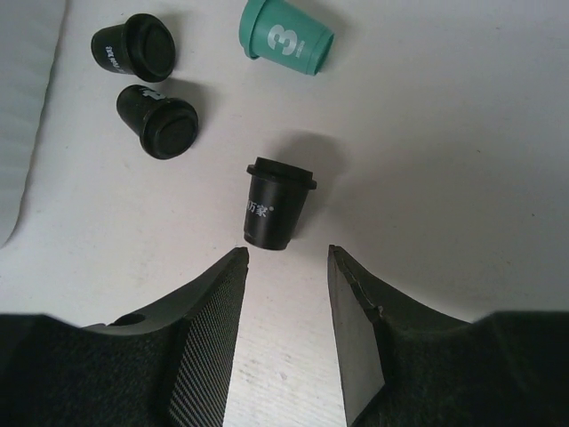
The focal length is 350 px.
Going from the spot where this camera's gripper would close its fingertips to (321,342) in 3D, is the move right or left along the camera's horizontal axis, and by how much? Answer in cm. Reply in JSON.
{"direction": "right", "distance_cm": 2.4}

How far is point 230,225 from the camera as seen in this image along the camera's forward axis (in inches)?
8.06

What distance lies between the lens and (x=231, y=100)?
0.207 metres

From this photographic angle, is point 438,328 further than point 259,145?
No

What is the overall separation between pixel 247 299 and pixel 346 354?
0.105 metres

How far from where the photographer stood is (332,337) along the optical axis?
189 mm

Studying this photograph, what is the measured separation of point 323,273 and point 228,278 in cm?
9.0

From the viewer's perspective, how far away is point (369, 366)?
7.3 cm

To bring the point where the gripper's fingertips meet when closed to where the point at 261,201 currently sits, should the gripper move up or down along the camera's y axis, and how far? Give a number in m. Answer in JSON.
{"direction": "up", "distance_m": 0.025}

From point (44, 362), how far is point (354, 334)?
0.072 metres

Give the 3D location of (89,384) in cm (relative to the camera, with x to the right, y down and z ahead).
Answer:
(-2.4, 2.1, 4.2)

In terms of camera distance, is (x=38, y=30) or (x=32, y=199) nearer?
(x=38, y=30)

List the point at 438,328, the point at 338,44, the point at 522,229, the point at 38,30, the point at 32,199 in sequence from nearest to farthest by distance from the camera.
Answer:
1. the point at 438,328
2. the point at 522,229
3. the point at 338,44
4. the point at 38,30
5. the point at 32,199

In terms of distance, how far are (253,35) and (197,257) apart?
12.6 centimetres

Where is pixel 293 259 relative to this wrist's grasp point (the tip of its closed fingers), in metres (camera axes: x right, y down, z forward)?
(0.009, 0.006, 0.046)

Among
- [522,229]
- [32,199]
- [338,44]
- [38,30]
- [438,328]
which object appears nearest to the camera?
[438,328]

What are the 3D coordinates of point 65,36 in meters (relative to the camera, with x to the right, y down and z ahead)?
(-0.153, -0.124, 0.238)

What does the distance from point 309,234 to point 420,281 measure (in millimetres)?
62

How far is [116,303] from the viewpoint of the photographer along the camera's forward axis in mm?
222

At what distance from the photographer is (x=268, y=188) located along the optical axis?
0.168m

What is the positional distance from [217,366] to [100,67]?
8.76 inches

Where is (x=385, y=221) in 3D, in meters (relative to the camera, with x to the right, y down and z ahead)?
(0.052, 0.003, 0.184)

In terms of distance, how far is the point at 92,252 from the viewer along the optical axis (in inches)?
8.96

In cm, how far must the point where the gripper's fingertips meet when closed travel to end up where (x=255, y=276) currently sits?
5.5

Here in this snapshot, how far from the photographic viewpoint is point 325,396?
0.618ft

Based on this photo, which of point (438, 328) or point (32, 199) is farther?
point (32, 199)

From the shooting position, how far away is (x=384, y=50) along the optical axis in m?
0.187
